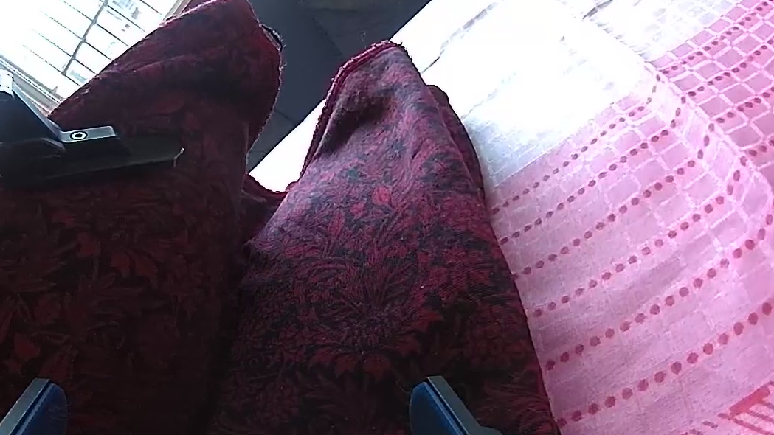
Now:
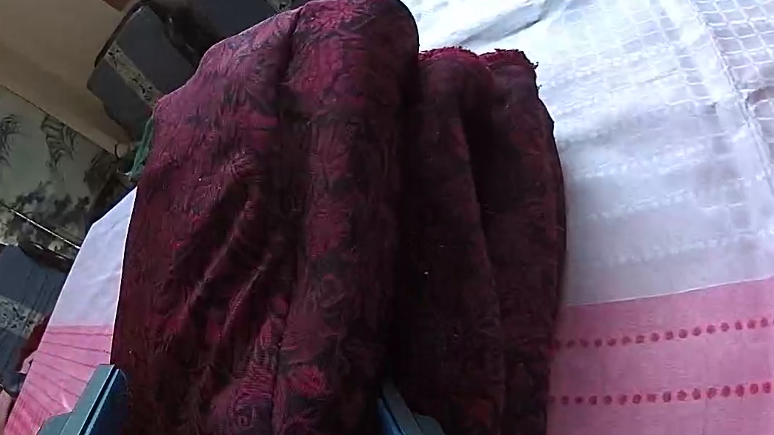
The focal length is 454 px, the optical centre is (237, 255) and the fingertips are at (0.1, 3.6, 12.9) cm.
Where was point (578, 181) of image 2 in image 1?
[480, 125]
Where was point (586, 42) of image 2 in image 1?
[472, 53]
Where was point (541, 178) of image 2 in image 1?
[435, 128]
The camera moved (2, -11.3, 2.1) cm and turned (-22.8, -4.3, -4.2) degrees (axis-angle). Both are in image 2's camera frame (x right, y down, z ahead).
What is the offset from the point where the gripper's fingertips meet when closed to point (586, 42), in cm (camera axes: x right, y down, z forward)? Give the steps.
In image 1: (472, 53)
Lens distortion: large, but it mostly cancels out here
With the camera's turn undone = (472, 53) rotated by (22.8, 4.3, 4.2) degrees = (635, -220)
Shift in y = -220 - 42 = -262 px
Pixels from centre = -220 - 255 = -475 px
Depth = (focal length * move down - pixels from centre * move ahead) / shift = (454 * (-11.3) - (-475) * 2.1) / (-262) = (-5130.2 - (-997.5)) / (-262) = -4132.7 / (-262) = 15.8 cm
Right of the camera ~ 17.5 cm
Down from the camera ~ -10.7 cm
From the fingertips = (right, down, depth) - fingertips = (17.5, -10.7, 15.8) - (0.1, 3.6, 12.9) = (17.4, -14.3, 2.9) cm
Between the fingers? no
